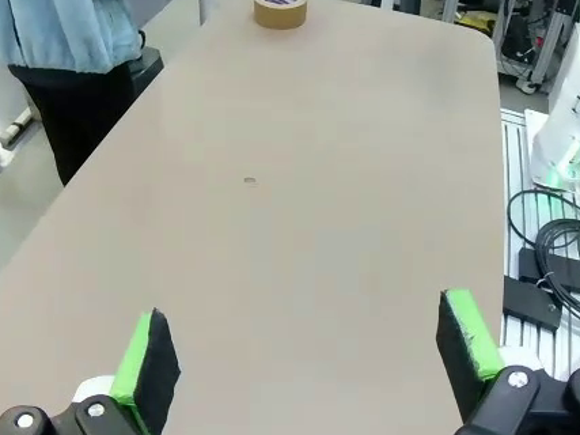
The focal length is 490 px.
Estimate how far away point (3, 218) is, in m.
1.575
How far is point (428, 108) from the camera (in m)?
0.786
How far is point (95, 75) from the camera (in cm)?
97.9
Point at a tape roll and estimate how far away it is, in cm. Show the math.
Pixel: (279, 8)
Edges: (254, 9), (306, 9)
Apparent size = 306 - 254 = 52 px
Real size ~ 10.2 cm
Distance = focal length * real size / apparent size = 490 * 10.2 / 52 = 96.1 cm
